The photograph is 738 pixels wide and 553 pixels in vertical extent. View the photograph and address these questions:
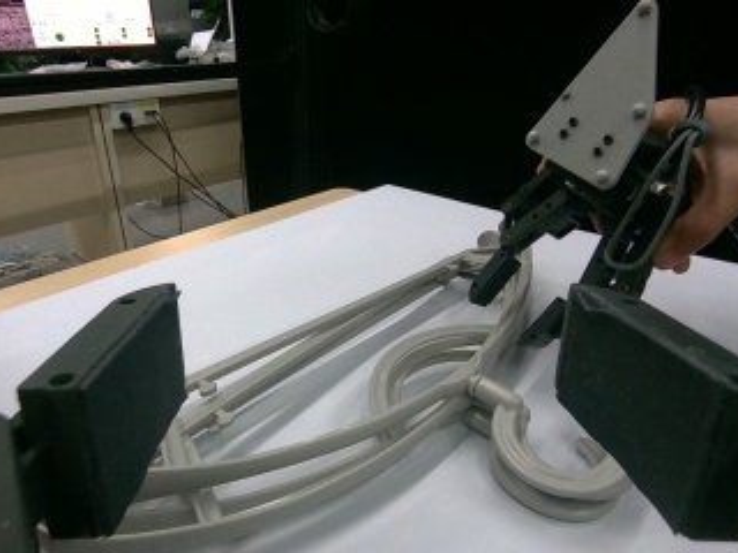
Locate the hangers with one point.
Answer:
[386,392]

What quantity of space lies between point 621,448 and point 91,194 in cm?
181.1

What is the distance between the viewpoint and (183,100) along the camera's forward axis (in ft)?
5.603

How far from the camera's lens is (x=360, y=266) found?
49.9 cm

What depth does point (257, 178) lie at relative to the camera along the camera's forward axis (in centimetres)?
160.2

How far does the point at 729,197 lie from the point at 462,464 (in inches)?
8.04

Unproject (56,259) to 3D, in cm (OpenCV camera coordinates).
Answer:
(-130.9, -7.2, 199.0)

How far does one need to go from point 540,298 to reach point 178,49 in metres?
2.169

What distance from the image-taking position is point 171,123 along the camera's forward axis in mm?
1708

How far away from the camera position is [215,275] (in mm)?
471

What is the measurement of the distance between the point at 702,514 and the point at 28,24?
87.56 inches

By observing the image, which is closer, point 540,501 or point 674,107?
point 540,501

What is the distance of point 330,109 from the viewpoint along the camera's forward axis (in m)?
1.482

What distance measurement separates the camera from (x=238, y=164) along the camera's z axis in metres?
1.972

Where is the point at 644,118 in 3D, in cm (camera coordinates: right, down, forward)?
(13.5, -7.8, 25.7)

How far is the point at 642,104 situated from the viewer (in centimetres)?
25.7

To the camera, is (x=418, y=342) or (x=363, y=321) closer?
(x=418, y=342)

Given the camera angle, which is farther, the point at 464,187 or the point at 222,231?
the point at 464,187
